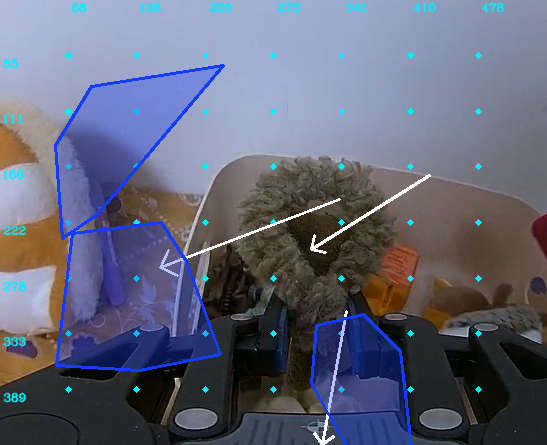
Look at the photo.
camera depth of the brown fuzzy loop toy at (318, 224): 136mm.
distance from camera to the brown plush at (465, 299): 347mm.
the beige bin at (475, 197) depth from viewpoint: 325mm.
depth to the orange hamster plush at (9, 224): 247mm.
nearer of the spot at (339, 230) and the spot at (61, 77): The spot at (339, 230).
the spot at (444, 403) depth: 63mm.
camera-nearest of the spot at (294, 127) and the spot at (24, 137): The spot at (24, 137).
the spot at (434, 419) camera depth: 59mm.
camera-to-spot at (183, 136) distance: 375mm.
